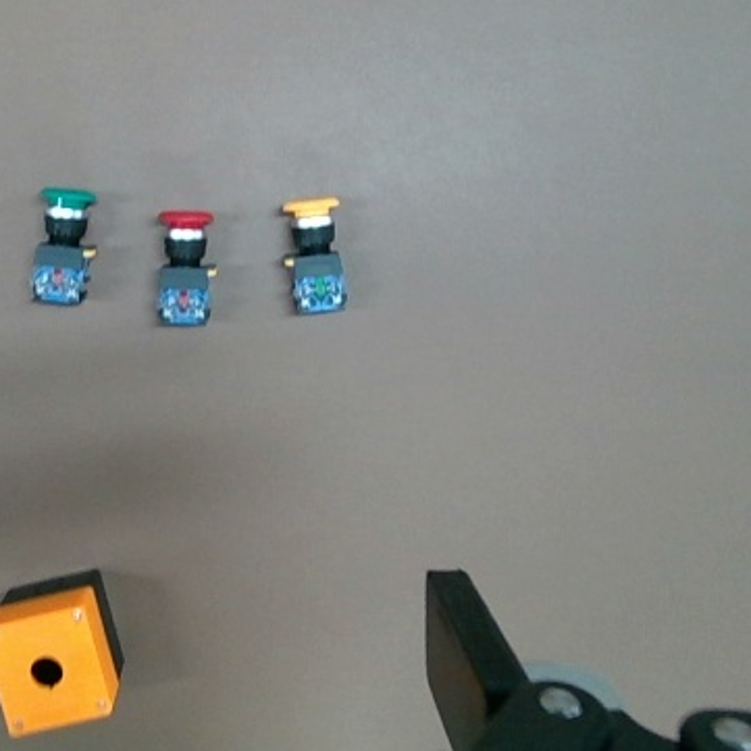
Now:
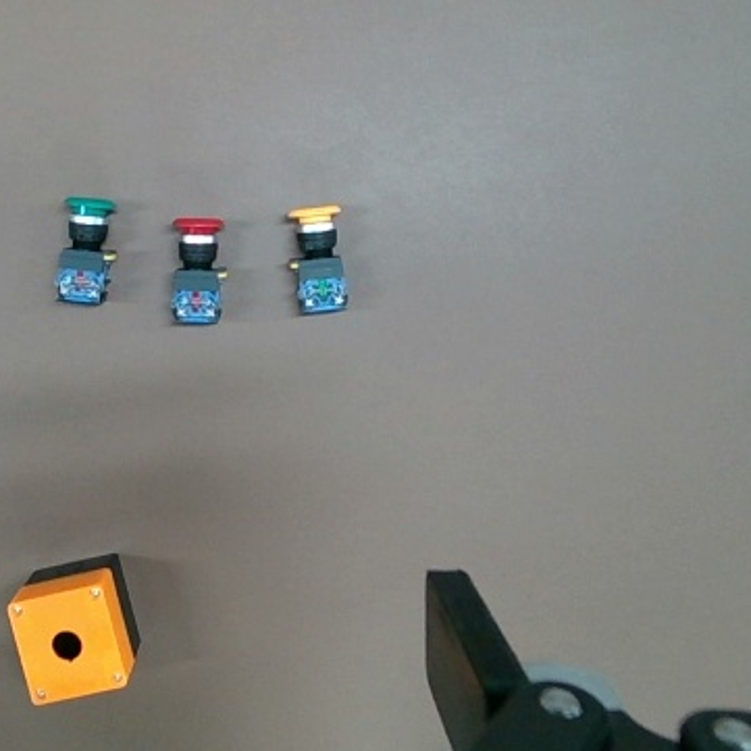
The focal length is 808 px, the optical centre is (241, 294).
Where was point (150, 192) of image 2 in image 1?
[133, 182]
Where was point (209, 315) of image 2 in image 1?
[197, 315]
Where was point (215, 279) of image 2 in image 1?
[204, 277]
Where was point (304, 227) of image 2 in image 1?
[300, 222]
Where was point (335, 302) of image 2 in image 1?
[333, 302]
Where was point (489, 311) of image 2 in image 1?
[494, 309]
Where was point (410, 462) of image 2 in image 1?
[410, 470]
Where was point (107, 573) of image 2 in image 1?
[88, 591]
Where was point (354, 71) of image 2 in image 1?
[353, 53]
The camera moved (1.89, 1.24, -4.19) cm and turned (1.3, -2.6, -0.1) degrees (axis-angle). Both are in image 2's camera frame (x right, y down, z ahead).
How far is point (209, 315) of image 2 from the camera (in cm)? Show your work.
Same point in image 1: (197, 315)
Lens distortion: small
Corrected for the turn = (197, 315) rotated by (-1.3, 2.6, 0.1) degrees = (234, 333)
Shift in x = 234 - 209 = 25 px
Pixels from centre = 234 - 241 = -7 px
Depth = (focal length * move right - pixels from centre * move ahead) / shift = (808 * 1.89 - (-7) * (-4.19)) / 25 = (1527.12 - 29.33) / 25 = 1497.79 / 25 = 59.9 cm
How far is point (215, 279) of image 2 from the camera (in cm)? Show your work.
Same point in image 1: (204, 277)
Lens distortion: small
Corrected for the turn = (204, 277) rotated by (-1.3, 2.6, 0.1) degrees = (241, 295)
Shift in x = 241 - 215 = 26 px
Pixels from centre = 241 - 241 = 0 px
Depth = (focal length * move right - pixels from centre * move ahead) / shift = (808 * 1.89 - 0 * (-4.19)) / 26 = (1527.12 - 0) / 26 = 1527.12 / 26 = 58.7 cm
